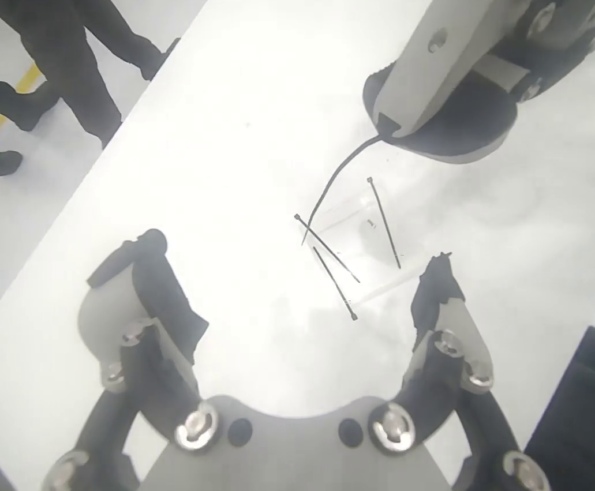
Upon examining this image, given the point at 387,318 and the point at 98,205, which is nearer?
the point at 387,318

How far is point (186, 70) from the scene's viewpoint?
39.3 centimetres

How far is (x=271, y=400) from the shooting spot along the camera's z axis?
26.9 cm

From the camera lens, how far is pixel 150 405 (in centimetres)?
6.7

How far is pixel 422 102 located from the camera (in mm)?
90

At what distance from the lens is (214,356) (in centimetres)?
29.2

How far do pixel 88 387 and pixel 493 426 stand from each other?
1.373 feet

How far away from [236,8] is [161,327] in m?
0.497

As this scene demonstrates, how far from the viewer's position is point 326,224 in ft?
0.977

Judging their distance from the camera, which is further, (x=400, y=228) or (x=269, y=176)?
(x=269, y=176)

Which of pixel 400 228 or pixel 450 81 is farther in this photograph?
pixel 400 228

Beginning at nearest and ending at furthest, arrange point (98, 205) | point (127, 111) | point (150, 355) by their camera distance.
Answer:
1. point (150, 355)
2. point (98, 205)
3. point (127, 111)

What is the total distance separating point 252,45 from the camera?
0.377 meters

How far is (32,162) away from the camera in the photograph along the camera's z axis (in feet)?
4.588

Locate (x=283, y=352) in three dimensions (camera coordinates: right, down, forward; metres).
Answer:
(-0.015, 0.116, 0.277)

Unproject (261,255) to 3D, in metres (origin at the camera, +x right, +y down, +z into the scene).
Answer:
(-0.042, 0.013, 0.307)

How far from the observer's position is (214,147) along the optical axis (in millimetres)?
355

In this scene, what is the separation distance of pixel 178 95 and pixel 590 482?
2.823 feet

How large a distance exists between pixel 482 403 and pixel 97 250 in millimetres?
442

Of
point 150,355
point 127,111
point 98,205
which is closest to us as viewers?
point 150,355

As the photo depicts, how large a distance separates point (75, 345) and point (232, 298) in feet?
0.738

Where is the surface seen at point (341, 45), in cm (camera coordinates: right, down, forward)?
(6.0, -26.6, 34.6)

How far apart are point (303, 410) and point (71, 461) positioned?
24.1cm
